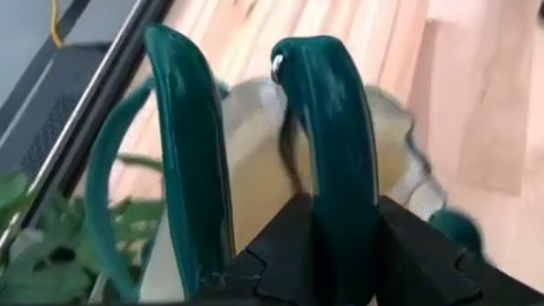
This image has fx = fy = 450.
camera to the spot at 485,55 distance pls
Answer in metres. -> 0.367 metres
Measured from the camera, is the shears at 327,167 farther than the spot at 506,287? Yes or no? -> yes
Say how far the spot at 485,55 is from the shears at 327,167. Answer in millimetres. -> 339 millimetres
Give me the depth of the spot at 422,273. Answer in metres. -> 0.067 metres
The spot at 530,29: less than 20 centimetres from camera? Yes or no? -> no
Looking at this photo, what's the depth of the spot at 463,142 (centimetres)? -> 33.7 centimetres
